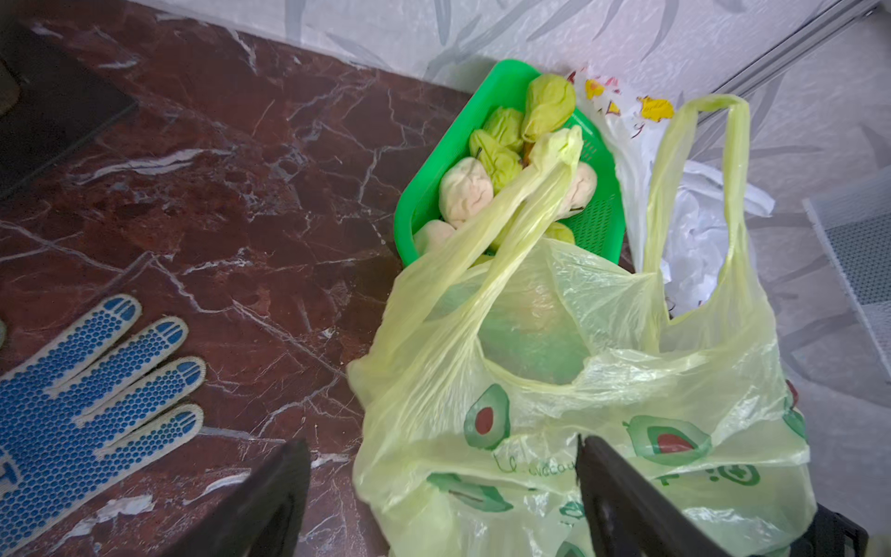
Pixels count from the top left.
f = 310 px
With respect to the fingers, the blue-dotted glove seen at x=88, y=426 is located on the left.
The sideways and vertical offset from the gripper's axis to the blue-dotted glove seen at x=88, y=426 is 27 centimeters to the left and 11 centimeters down.
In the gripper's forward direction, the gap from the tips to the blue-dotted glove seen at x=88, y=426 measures 10 centimeters.
